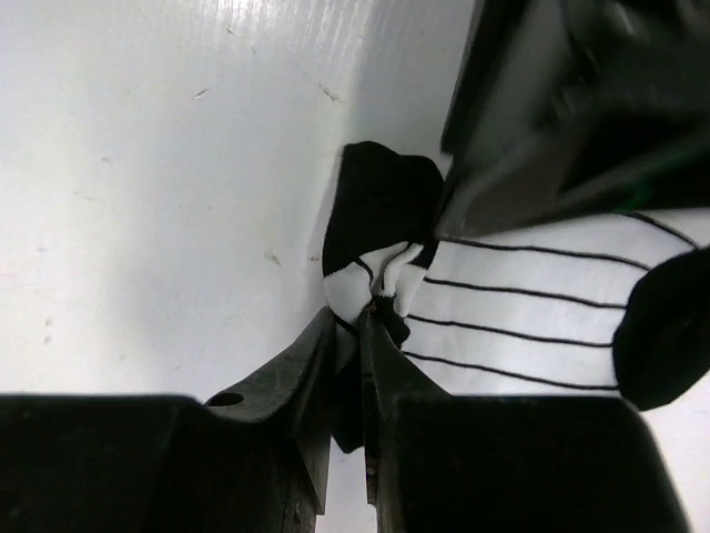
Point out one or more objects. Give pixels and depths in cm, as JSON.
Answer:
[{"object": "white striped sock", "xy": [533, 300], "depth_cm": 16.3}]

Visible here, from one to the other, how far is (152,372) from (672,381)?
202 mm

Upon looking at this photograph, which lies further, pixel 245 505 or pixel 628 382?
pixel 628 382

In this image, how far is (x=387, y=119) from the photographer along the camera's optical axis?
14.0 centimetres

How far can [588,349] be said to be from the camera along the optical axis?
0.554 ft

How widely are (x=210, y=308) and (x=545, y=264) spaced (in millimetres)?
125

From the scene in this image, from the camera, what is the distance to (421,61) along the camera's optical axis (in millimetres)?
134

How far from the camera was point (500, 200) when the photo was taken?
10.3cm

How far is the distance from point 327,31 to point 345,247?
66 mm

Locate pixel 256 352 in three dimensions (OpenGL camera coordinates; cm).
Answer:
(-4.2, -3.5, -17.1)

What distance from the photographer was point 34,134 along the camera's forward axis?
137 mm

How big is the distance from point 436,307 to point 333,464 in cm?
9.0

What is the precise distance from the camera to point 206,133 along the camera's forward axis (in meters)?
0.139

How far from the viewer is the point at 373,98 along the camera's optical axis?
13.7cm

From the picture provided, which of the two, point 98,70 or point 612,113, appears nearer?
point 612,113

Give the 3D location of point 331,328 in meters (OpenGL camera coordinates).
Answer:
(-0.010, -0.019, -0.131)

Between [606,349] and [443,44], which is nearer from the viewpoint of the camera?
[443,44]

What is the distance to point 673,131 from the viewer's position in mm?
73
